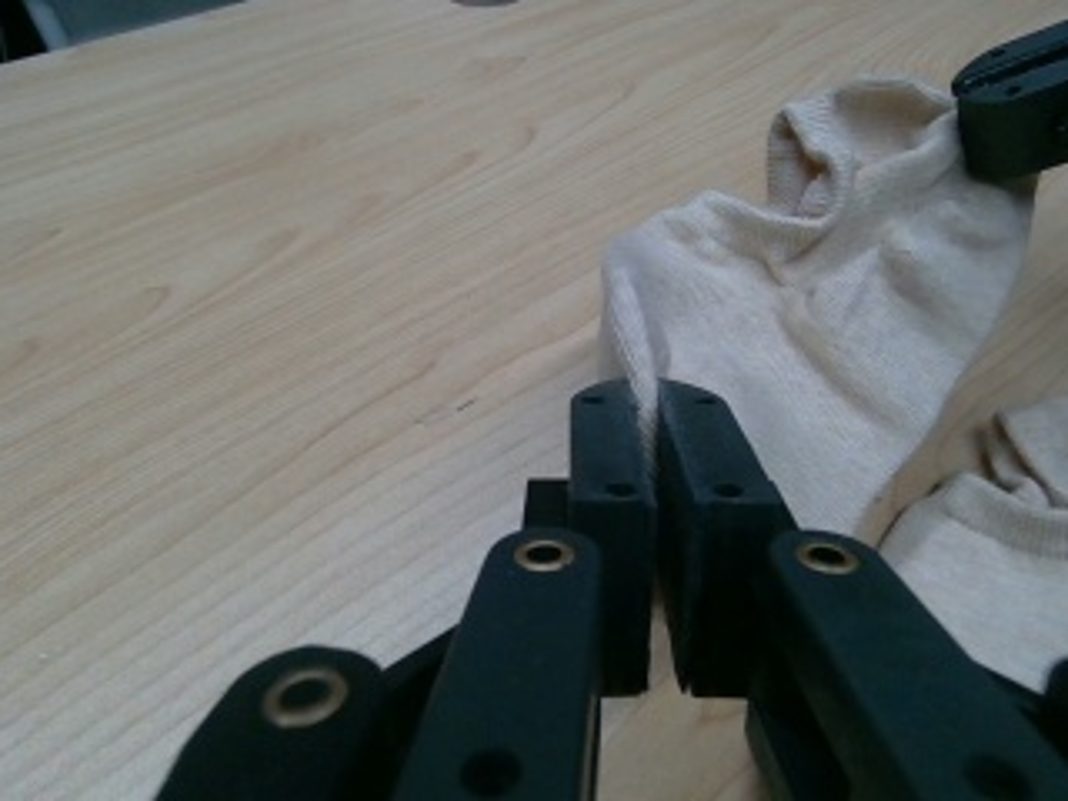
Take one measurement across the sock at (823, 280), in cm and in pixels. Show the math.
Physical span ≈ 7.5 cm
Opposite edges: (692, 200), (963, 365)
Span in pixels = √((963 − 692)² + (365 − 200)²) = 317 px
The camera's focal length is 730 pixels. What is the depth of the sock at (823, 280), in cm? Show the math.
Depth = focal length × physical span ÷ span in pixels = 730 × 7.5 ÷ 317 = 17.3 cm
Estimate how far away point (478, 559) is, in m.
0.182
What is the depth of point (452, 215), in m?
0.282
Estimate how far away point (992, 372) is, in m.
0.225
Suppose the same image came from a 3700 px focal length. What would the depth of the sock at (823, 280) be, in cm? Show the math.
Depth = focal length × physical span ÷ span in pixels = 3700 × 7.5 ÷ 317 = 87.5 cm
